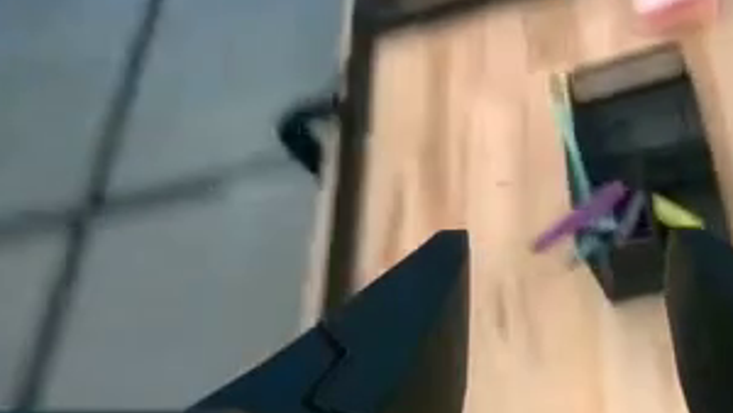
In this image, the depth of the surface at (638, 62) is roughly 26.6 in.
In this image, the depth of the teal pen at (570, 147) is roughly 24.6 in.
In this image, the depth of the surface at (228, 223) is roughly 84.0 in.
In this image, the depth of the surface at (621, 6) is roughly 30.0 in.
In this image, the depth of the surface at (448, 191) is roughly 29.7 in.
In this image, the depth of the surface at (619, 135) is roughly 27.0 in.
